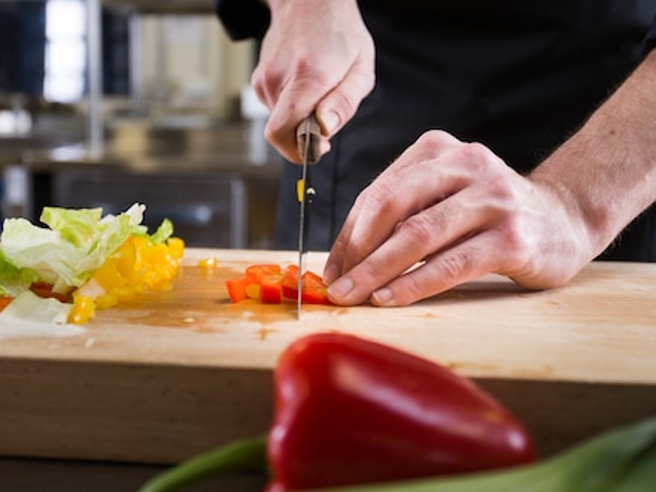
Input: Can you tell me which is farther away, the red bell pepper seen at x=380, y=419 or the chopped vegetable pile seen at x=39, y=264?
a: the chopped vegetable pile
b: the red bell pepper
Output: a
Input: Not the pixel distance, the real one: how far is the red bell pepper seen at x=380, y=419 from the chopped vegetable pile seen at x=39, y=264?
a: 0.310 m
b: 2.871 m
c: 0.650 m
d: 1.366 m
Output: a
